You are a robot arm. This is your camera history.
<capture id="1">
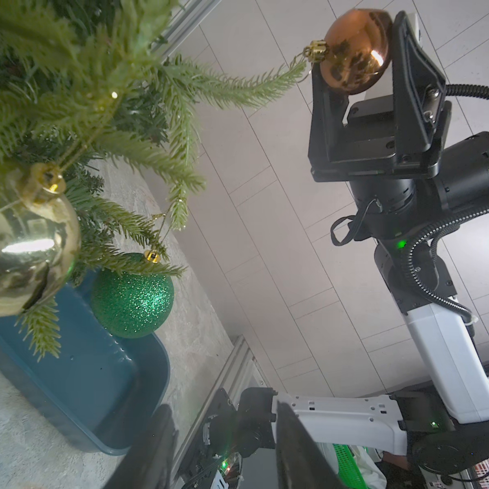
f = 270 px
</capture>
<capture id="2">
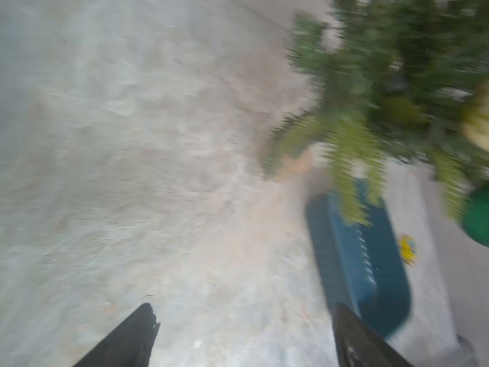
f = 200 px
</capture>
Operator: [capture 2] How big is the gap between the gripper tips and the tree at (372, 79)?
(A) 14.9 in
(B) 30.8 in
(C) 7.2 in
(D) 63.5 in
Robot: C
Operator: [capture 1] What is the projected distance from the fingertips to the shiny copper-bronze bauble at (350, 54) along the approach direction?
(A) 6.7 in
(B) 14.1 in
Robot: A
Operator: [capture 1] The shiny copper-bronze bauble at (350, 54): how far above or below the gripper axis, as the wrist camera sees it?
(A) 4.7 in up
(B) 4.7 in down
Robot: A
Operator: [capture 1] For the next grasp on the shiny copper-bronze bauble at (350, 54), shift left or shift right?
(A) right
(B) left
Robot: A
